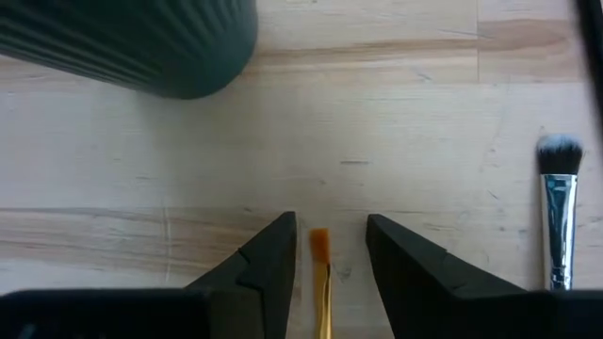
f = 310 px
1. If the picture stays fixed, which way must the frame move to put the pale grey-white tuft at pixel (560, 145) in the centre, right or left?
right
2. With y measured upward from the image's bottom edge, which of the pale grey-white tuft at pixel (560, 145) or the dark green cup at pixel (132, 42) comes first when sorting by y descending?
the dark green cup
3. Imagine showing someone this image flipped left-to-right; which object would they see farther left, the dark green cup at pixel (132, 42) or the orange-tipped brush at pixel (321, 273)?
the orange-tipped brush
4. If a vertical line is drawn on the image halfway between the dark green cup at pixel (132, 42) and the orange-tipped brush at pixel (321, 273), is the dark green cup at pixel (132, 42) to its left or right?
left
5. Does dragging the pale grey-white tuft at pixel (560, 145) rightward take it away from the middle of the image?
yes
